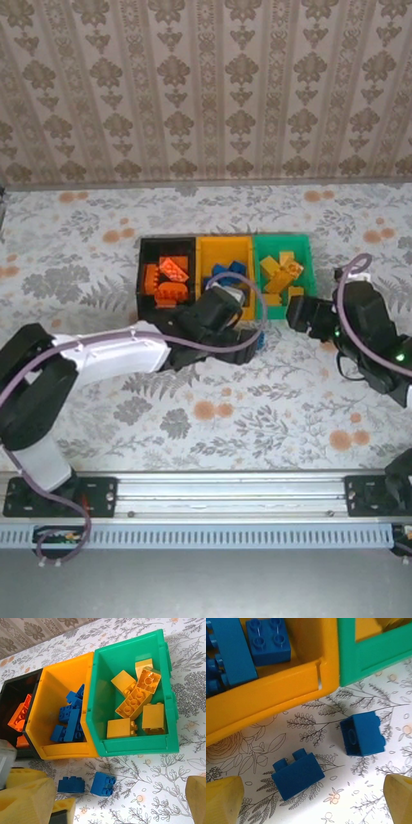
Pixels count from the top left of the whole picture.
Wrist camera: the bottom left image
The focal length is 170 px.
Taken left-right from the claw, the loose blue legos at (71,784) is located seventy-five millimetres to the left.
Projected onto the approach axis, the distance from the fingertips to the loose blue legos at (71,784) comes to one hundred thirty millimetres.
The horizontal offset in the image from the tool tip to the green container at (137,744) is twenty-six millimetres to the right.
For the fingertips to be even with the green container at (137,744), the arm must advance one hundred thirty-one millimetres.
